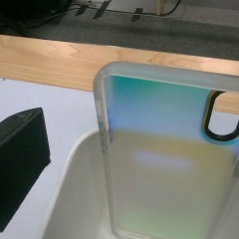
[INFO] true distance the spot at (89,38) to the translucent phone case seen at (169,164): 1.4 m
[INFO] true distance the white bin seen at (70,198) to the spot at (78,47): 0.3 m
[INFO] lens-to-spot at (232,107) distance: 0.2 m
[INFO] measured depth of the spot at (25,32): 1.4 m
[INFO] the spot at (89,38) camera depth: 1.4 m
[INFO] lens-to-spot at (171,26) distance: 1.3 m
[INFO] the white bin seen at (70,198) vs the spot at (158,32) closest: the white bin seen at (70,198)
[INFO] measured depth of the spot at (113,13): 1.5 m
